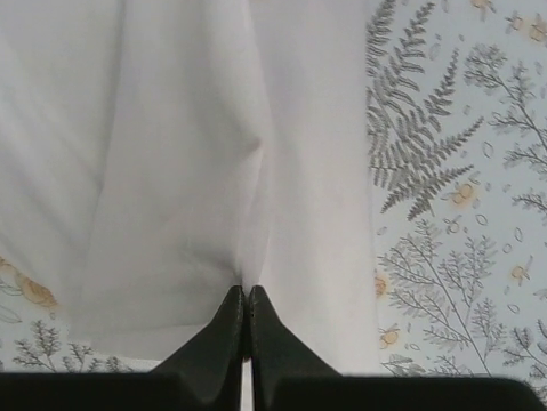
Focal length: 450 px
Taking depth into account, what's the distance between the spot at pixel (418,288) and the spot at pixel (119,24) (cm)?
23.5 cm
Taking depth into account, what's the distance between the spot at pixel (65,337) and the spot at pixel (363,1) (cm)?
25.0 cm
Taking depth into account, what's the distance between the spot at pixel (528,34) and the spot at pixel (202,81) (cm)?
18.0 cm
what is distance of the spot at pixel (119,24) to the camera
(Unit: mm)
215 mm
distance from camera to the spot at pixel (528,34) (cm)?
25.7 cm
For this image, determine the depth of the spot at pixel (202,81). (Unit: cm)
22.3 cm
